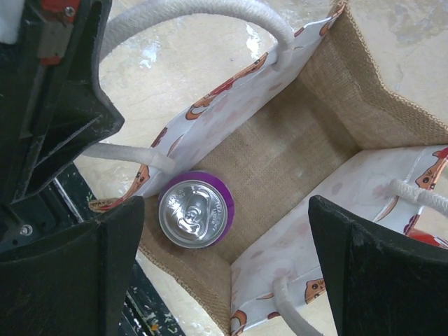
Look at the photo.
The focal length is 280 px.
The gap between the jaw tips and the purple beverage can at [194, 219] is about 7.0 centimeters.
